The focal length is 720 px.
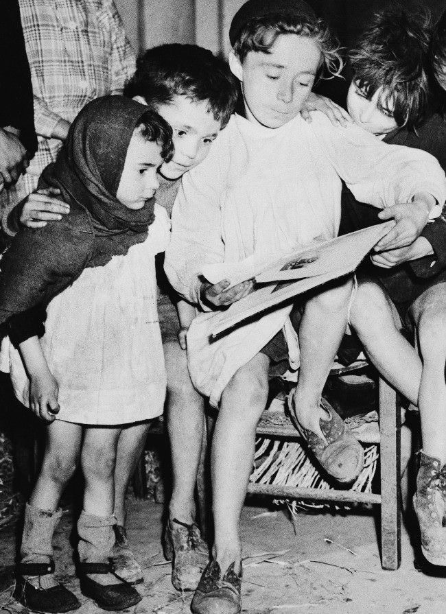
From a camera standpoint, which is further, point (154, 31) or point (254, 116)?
point (154, 31)

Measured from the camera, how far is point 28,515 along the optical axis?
1.72 metres

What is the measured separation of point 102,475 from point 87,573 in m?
0.24

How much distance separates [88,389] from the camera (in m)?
1.71

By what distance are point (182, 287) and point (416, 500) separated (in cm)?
77

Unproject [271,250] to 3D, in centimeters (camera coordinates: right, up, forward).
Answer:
(12, 14, 181)

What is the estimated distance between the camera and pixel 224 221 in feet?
6.15

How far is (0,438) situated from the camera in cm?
247

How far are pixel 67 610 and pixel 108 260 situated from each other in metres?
0.84

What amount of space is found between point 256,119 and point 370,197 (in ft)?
1.17

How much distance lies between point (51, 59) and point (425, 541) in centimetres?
181

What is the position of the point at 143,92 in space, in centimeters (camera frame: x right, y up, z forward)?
(-20, 55, 186)

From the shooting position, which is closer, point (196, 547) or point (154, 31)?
point (196, 547)

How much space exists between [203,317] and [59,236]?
17.4 inches

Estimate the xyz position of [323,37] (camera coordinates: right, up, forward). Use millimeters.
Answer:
(248, 666, 1781)

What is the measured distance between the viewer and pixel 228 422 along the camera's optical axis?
1745mm

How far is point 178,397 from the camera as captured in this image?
1904 millimetres

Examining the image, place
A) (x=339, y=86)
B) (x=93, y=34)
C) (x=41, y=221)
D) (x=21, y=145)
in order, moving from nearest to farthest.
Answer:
(x=41, y=221) < (x=21, y=145) < (x=93, y=34) < (x=339, y=86)

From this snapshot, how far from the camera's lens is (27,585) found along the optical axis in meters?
1.72

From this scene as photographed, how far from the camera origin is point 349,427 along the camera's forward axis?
192 centimetres

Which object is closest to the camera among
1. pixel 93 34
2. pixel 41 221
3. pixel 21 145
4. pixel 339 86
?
pixel 41 221

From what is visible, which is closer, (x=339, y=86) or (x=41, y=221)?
(x=41, y=221)

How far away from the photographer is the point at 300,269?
145 centimetres
